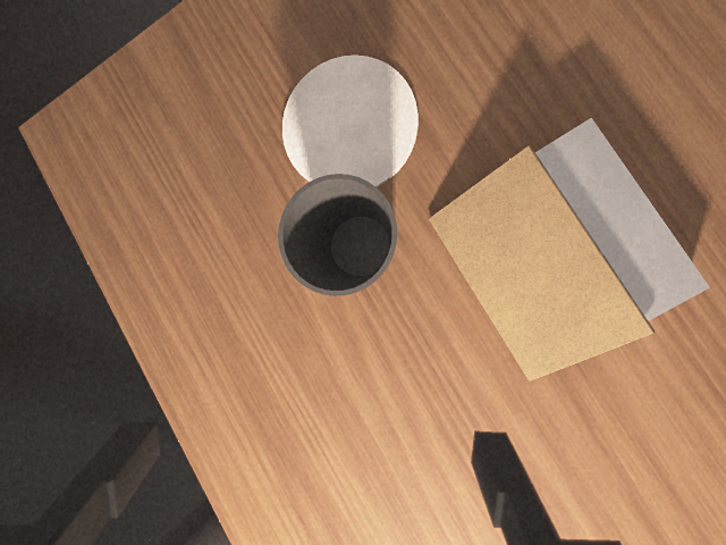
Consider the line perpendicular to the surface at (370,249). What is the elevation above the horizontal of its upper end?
90°
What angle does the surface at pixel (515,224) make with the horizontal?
28°
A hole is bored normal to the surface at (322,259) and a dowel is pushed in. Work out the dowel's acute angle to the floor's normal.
82°
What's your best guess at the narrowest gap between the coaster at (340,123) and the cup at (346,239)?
15 mm
